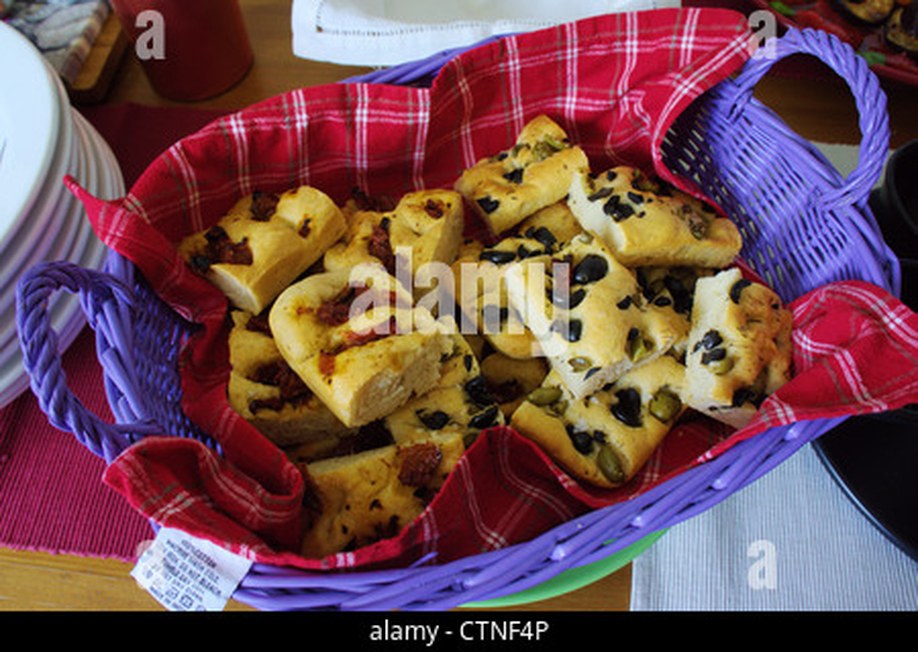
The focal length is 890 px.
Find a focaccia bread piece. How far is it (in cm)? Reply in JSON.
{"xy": [590, 314], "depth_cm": 44.2}
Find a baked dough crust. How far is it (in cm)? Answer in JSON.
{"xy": [360, 343], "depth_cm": 44.2}
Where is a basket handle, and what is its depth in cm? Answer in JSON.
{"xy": [49, 355], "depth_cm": 35.4}
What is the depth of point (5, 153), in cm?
46.8
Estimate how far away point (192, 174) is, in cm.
47.6
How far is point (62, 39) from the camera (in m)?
0.635
